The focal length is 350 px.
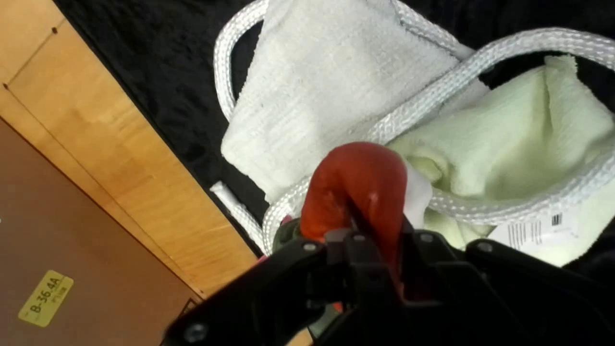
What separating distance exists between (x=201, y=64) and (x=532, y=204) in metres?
0.257

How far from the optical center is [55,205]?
14.89 inches

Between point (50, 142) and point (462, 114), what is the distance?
1.349 feet

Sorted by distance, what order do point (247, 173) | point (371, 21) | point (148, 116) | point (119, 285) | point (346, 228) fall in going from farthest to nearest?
point (119, 285)
point (148, 116)
point (247, 173)
point (371, 21)
point (346, 228)

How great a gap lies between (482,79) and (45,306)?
1.373ft

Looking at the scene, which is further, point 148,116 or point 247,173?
point 148,116

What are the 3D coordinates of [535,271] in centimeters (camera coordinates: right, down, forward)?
(6.9, 2.9, 10.8)

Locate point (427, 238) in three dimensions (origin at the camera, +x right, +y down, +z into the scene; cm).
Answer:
(4.3, 2.3, 12.9)

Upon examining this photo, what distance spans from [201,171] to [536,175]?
27.5cm

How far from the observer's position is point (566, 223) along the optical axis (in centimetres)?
20.9

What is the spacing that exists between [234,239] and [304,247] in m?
0.285

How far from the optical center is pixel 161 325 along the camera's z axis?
40.1cm

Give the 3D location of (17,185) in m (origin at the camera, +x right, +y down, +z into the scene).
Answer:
(-0.297, 0.011, 0.359)

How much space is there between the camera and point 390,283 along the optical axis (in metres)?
0.096

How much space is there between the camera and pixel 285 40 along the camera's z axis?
221 mm

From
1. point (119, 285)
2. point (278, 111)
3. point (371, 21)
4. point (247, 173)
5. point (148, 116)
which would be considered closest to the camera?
point (371, 21)

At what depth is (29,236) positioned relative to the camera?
1.132 ft

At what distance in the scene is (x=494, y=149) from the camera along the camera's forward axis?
211 mm

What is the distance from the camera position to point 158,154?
354 mm

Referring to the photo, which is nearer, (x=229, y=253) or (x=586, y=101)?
(x=586, y=101)

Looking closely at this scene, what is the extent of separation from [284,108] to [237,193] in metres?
0.142

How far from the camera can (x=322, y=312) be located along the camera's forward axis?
0.126m

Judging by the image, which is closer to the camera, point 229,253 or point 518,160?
point 518,160
